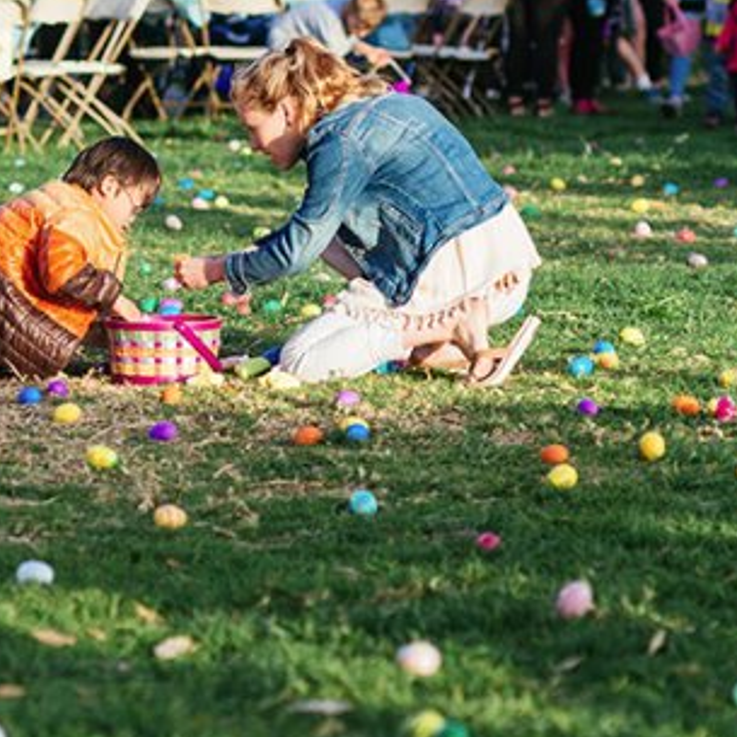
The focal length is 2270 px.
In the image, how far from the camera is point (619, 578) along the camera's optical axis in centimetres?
436

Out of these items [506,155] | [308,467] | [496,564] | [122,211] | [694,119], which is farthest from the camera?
[694,119]

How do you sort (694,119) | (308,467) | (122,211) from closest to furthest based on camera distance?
(308,467)
(122,211)
(694,119)

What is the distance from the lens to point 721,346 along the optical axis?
272 inches

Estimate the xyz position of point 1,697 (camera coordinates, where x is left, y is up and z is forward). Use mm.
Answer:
(591, -529, 3646)

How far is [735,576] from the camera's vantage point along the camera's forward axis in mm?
4410

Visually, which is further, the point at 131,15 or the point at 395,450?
the point at 131,15

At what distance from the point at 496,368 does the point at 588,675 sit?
2.62 metres

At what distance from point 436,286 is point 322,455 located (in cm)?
105

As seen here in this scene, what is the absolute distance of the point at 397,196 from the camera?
6.31 metres

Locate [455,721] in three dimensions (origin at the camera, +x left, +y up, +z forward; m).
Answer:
(-0.13, -0.54, 3.54)

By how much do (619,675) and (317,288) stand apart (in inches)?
171

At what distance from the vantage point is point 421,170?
6286 millimetres

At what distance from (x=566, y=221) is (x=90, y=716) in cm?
645

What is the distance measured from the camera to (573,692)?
12.2ft

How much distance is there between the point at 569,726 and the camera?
3.53 meters

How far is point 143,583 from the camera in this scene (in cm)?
434

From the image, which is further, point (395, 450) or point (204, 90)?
point (204, 90)

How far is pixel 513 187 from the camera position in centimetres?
1094

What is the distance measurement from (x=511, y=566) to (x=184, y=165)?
25.5ft

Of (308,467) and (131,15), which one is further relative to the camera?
(131,15)

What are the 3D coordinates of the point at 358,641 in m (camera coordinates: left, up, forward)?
(0.02, -0.47, 3.96)

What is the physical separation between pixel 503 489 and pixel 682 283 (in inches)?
121
